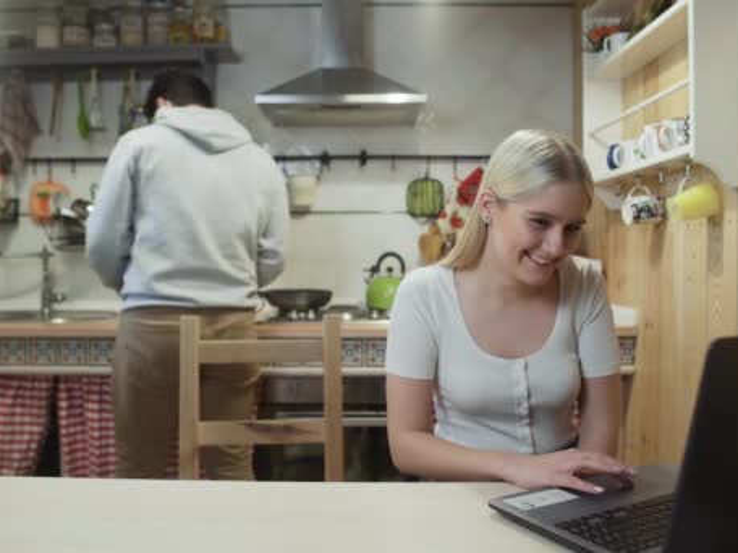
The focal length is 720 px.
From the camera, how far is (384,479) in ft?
7.81

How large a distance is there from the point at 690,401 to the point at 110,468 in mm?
1663

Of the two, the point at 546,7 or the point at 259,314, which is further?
the point at 546,7

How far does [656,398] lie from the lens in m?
1.99

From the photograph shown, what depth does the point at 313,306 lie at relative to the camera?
241 cm

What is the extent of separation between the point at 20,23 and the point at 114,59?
518 mm

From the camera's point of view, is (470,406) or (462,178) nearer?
(470,406)

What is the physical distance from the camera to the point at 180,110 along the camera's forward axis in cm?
187

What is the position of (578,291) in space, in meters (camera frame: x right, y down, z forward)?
(0.35, 0.03, 1.22)

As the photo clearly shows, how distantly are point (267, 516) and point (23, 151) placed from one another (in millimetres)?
2390

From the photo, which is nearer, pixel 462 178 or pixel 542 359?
pixel 542 359

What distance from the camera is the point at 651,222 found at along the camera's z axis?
6.30 feet

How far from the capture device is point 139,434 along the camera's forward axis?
6.21ft

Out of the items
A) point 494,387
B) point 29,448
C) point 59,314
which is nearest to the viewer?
point 494,387

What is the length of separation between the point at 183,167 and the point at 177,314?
38cm

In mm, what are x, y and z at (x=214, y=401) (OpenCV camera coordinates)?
(-410, 333, 1892)

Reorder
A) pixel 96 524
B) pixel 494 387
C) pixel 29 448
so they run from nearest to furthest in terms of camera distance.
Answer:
pixel 96 524 → pixel 494 387 → pixel 29 448

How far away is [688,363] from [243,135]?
1286 millimetres

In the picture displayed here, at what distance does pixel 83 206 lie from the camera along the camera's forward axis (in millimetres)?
2707

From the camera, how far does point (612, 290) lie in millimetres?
2358

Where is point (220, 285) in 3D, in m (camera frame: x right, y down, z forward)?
(-0.40, 0.02, 1.90)

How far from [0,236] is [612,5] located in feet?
7.78

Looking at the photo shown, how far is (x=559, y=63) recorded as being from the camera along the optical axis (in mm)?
2773
